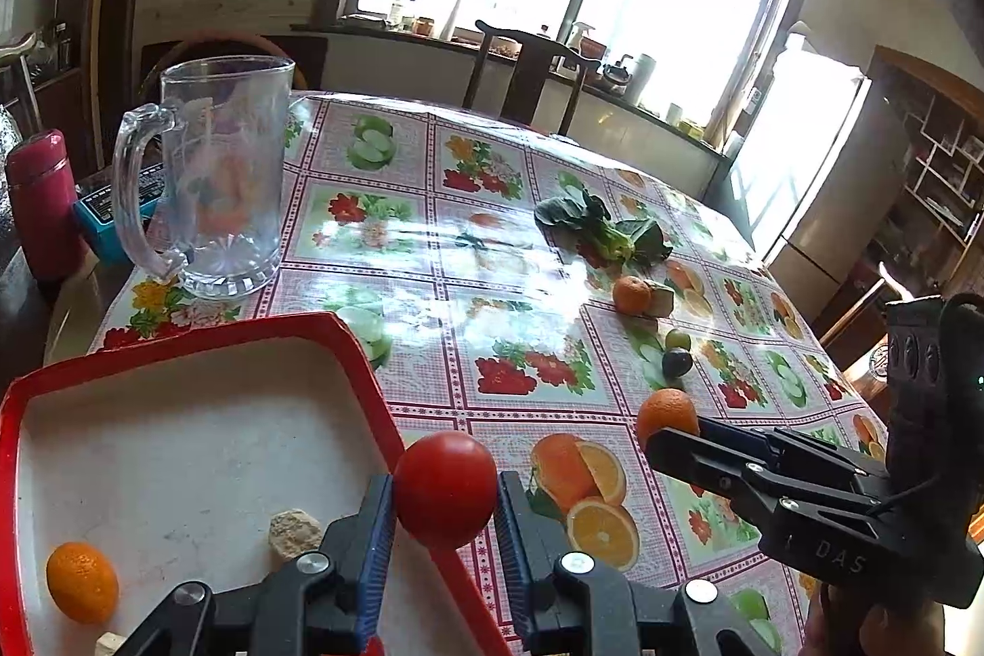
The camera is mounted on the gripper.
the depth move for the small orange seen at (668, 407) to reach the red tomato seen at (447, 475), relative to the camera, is closer
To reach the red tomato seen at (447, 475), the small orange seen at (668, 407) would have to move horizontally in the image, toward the left.
